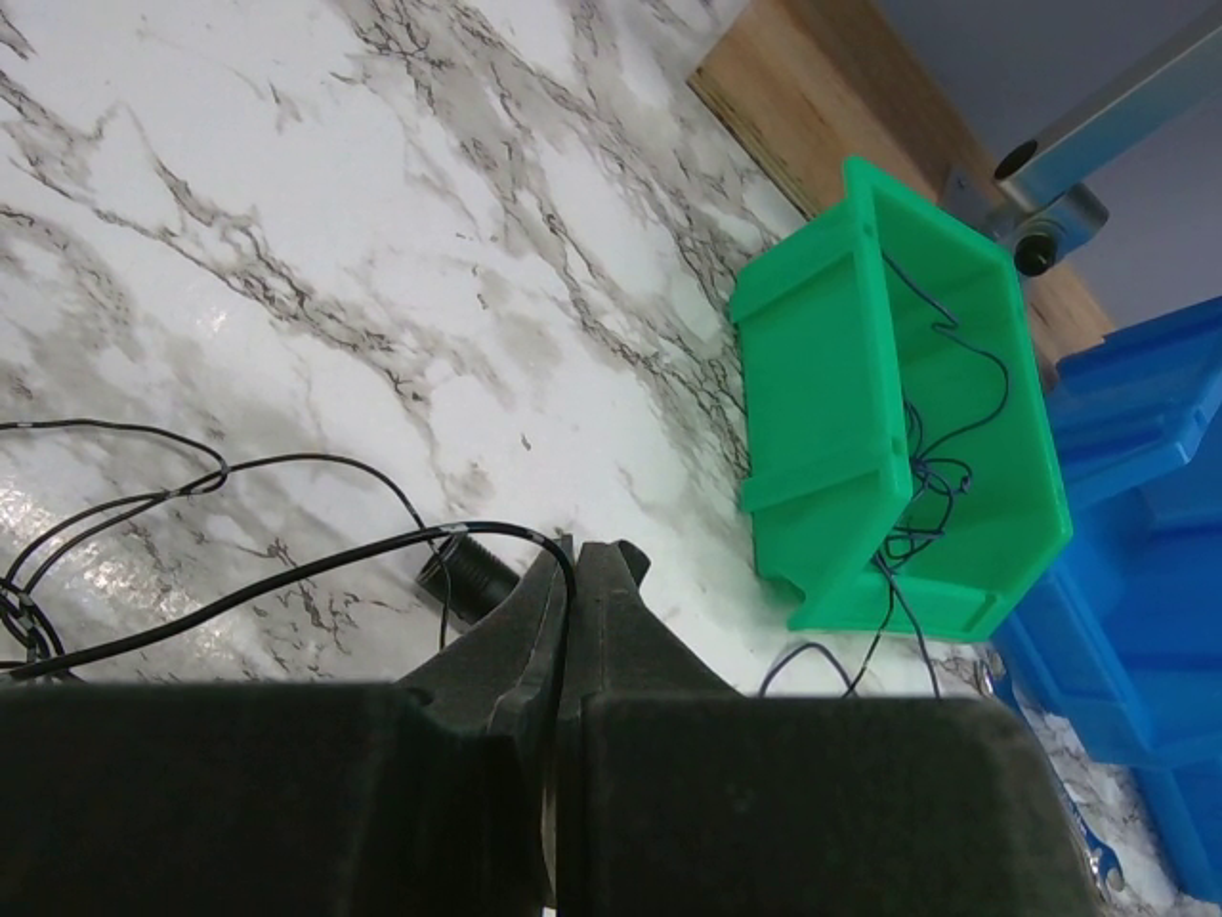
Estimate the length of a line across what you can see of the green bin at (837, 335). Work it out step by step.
Actual size ≈ 13.5 cm
Edges: (748, 434), (1038, 374)
Apparent size = sqrt((1038 - 748)^2 + (434 - 374)^2) = 296 px
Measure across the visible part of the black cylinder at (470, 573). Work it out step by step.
Actual size ≈ 1.8 cm
Edges: (448, 602), (487, 553)
Apparent size = sqrt((487 - 448)^2 + (602 - 553)^2) = 63 px
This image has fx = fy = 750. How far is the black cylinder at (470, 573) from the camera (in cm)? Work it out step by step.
Depth = focal length * actual size / apparent size = 750 * 1.8 / 63 = 21.4 cm
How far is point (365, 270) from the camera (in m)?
0.246
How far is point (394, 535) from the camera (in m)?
0.227
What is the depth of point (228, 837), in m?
0.030
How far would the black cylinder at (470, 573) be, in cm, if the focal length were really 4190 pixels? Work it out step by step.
Depth = focal length * actual size / apparent size = 4190 * 1.8 / 63 = 119.7 cm
